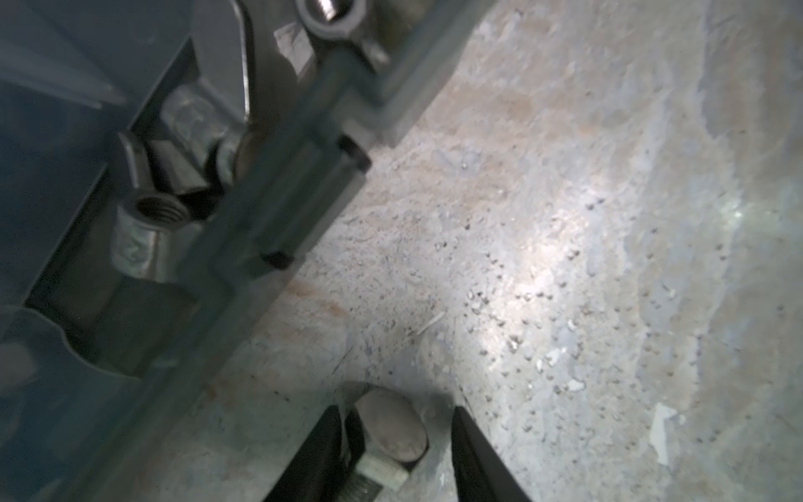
**How far must the fingertips go to be at the silver hex-head screw located at column 390, row 429, in cm? Tell me briefly.**
Around 1.2 centimeters, I'd say.

